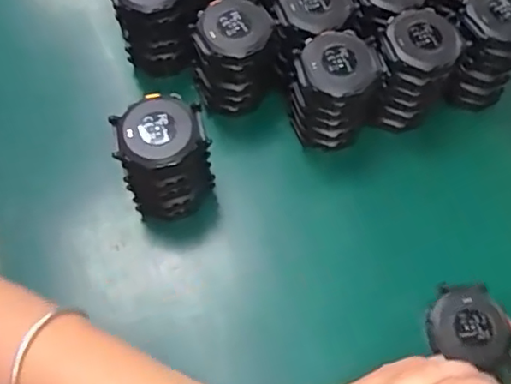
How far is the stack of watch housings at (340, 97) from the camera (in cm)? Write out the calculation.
Edges: (335, 31), (335, 149)
True span ≈ 8.1 cm
Span in the image = 149 − 31 = 118 px
Focal length ≈ 570 px
Depth = focal length × true span ÷ span in the image = 570 × 8.1 ÷ 118 = 39.1 cm
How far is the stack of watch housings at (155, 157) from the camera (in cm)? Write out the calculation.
Edges: (160, 93), (160, 220)
True span ≈ 8.2 cm
Span in the image = 220 − 93 = 127 px
Depth = focal length × true span ÷ span in the image = 570 × 8.2 ÷ 127 = 36.8 cm
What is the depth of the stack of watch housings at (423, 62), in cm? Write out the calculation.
Edges: (435, 11), (378, 127)
True span ≈ 9.1 cm
Span in the image = √((435 − 378)² + (127 − 11)²) = 129 px
Depth = focal length × true span ÷ span in the image = 570 × 9.1 ÷ 129 = 40.2 cm
